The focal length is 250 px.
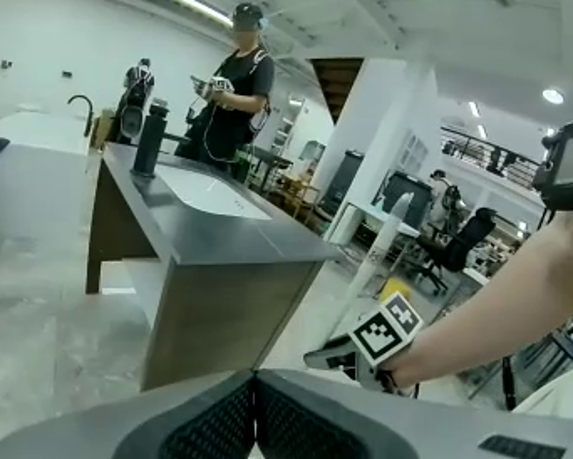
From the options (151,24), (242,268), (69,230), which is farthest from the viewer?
(151,24)

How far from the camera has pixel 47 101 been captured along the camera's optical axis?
2815 mm

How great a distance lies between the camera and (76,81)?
9.776 feet

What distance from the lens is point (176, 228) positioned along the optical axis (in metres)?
0.399

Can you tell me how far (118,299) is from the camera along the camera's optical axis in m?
1.075

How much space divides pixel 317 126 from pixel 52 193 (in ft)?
16.457

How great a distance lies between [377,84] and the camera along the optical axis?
3268 millimetres

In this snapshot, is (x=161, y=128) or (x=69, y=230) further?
(x=69, y=230)

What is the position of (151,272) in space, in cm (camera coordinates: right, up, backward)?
(-62.5, -19.6, -106.6)

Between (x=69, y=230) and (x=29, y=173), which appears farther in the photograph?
(x=69, y=230)

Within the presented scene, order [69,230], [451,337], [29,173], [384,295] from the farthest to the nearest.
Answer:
[384,295] > [69,230] > [29,173] > [451,337]

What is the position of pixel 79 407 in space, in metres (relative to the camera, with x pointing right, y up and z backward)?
(-0.673, -0.596, -0.558)

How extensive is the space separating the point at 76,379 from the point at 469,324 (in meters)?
1.123

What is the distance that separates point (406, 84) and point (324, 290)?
97.32 inches

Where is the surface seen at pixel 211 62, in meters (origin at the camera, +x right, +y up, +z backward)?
(-1.315, 3.191, -4.234)

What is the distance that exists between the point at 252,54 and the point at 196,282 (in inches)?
55.57

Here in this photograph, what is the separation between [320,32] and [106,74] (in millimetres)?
3501

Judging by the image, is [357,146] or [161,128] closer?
[161,128]

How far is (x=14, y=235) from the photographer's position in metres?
0.986

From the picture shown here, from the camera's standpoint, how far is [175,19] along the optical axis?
3.347 m

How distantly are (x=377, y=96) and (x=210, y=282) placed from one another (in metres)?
3.719

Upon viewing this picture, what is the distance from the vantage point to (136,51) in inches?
132.25

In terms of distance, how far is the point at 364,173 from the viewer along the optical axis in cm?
287.4
